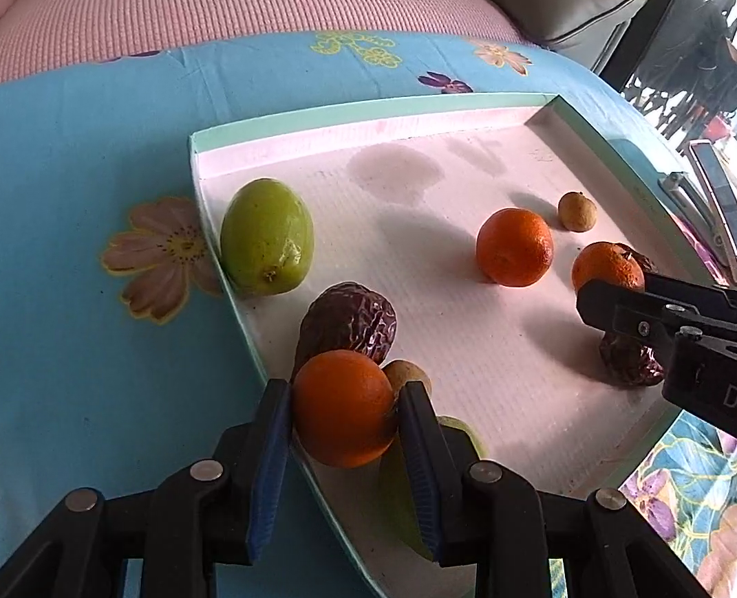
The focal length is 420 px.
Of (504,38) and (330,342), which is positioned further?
(504,38)

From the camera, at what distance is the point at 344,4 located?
1.243 ft

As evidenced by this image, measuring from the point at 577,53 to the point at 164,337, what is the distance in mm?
704

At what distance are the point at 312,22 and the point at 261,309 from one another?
0.340m

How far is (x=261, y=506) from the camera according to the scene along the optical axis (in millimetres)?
72

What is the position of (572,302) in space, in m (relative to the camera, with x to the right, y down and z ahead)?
(0.116, 0.003, 0.220)

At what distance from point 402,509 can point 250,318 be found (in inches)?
3.81

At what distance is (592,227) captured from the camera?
23.8 cm

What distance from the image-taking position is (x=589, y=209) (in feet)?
0.762

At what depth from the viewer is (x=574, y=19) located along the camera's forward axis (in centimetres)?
46.7

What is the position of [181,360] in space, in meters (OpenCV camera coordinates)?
(-0.075, 0.025, 0.156)

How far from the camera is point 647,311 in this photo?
0.125m

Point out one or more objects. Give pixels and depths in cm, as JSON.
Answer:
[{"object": "loose orange", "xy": [515, 246], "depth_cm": 18.6}, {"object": "small orange", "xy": [343, 408], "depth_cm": 11.3}, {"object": "green fruit", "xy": [265, 236], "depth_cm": 15.3}]

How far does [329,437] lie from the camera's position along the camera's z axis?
0.112 m

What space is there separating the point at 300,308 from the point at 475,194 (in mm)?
133

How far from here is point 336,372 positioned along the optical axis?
118 mm

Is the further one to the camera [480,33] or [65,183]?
[480,33]
